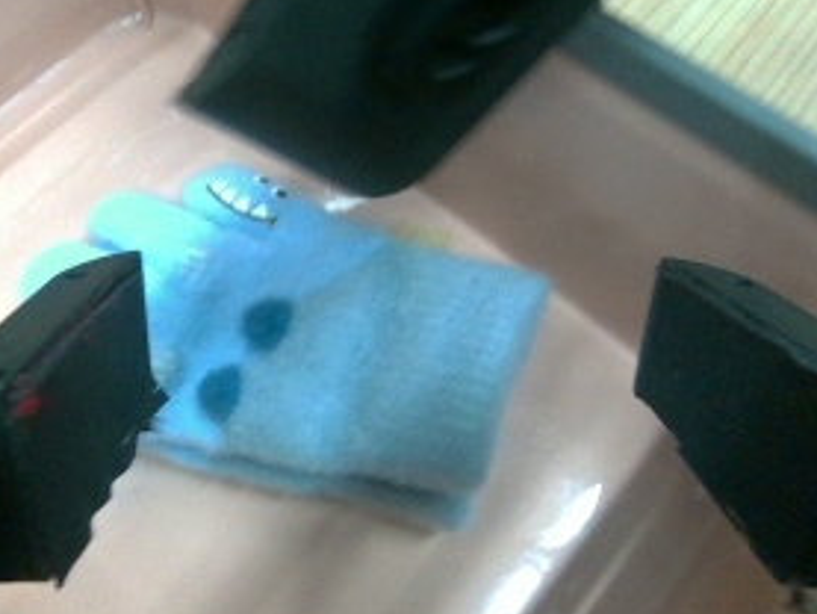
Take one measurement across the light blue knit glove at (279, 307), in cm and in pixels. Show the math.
True span ≈ 7.6 cm
Endpoints: (219, 473), (317, 204)
Apparent span = √((317 - 219)² + (473 - 204)²) = 286 px
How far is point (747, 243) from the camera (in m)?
0.13
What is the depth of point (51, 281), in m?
0.09
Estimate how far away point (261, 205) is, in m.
0.18
